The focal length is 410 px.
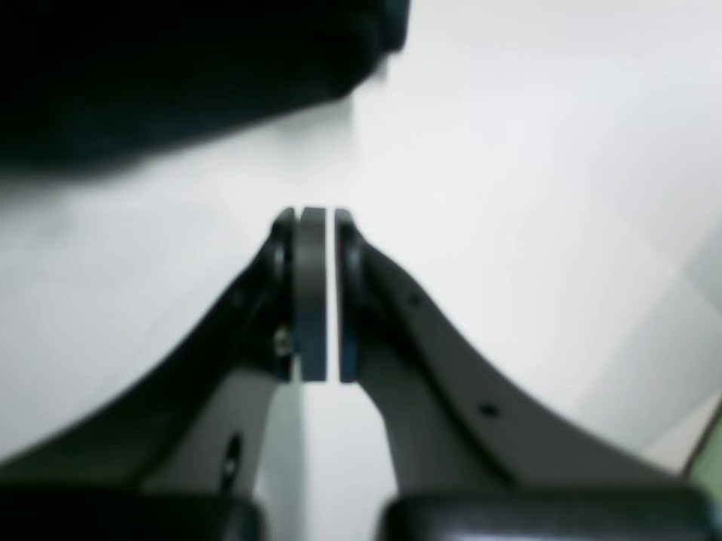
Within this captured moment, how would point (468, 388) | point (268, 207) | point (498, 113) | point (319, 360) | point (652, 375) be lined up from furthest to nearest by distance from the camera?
point (652, 375) → point (498, 113) → point (268, 207) → point (319, 360) → point (468, 388)

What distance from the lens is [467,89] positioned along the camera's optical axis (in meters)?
0.171

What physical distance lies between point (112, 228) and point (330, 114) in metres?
0.079

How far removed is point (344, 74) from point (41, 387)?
0.135 meters

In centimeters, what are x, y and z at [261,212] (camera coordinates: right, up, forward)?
(-3.3, 1.9, 13.5)

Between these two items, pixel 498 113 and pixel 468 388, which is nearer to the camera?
pixel 468 388

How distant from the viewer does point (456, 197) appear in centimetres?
17.7

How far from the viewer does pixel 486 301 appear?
0.196m

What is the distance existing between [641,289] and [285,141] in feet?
0.795

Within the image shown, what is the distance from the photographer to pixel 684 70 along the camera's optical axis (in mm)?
252

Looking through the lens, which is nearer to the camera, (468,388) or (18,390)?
(468,388)

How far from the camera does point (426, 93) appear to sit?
0.527 feet

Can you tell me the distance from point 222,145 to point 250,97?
18mm

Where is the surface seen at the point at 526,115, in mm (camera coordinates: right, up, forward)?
(73, 69, 191)

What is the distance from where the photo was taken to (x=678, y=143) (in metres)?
0.262

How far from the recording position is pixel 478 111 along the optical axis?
0.577 ft

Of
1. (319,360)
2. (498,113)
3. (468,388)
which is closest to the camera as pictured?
(468,388)

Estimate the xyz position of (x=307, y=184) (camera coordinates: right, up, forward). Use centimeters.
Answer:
(-1.9, 3.0, 14.2)

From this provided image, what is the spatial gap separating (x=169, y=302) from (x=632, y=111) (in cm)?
25.0

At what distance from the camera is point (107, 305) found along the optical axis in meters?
0.115

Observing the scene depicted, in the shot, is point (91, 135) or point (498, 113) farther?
point (498, 113)

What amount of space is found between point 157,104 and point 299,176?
0.158 feet

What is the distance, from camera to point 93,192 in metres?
0.109
